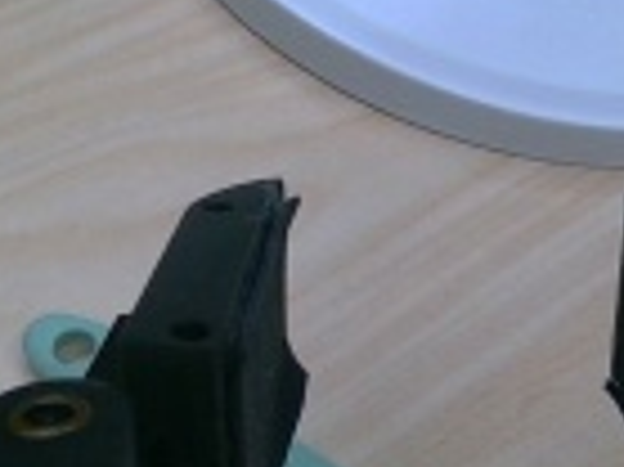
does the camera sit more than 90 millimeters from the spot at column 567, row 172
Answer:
yes
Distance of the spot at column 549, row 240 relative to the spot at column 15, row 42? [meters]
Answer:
roughly 0.120 meters
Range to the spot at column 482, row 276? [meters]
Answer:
About 0.192 meters from the camera.
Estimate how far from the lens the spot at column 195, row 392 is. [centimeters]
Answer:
It's roughly 7.9 centimeters from the lens.
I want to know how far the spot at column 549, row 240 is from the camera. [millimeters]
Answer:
The depth is 200 millimeters.
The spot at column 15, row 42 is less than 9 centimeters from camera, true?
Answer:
no
